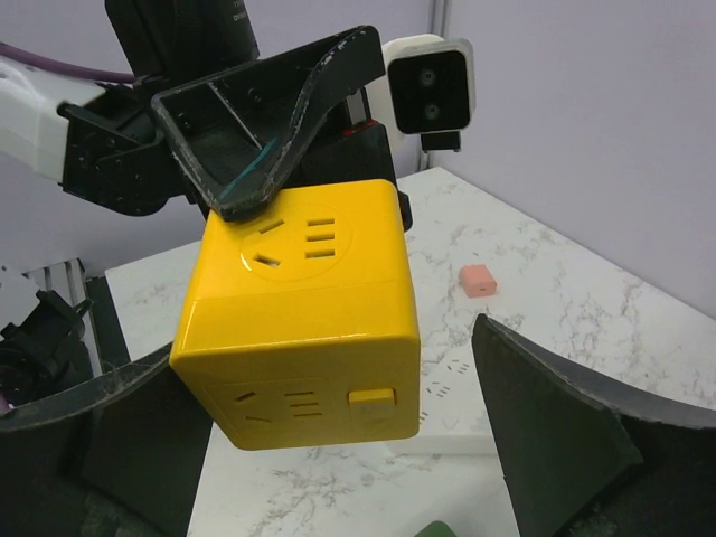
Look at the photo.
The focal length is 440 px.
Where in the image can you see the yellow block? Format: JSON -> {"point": [308, 314]}
